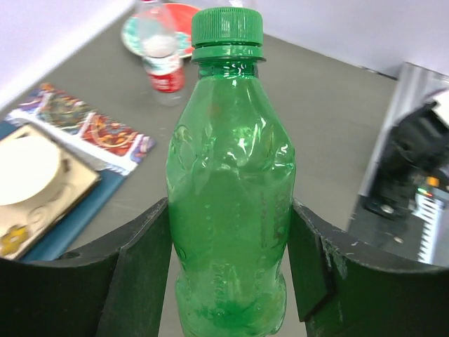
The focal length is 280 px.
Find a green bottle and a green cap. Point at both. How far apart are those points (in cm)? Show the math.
Green bottle: pixel (231, 168), depth ~ 10.5 cm
Green cap: pixel (225, 31), depth ~ 10.2 cm
Difference in the image plane ~ 5.1 cm
Depth difference = 10.5 - 10.2 = 0.3 cm
Straight-line distance = sqrt(difference in the image plane**2 + depth difference**2) = sqrt(5.1**2 + 0.3**2) = 5.1 cm
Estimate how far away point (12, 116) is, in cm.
54.5
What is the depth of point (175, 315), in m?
0.383
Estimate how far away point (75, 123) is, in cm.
53.8
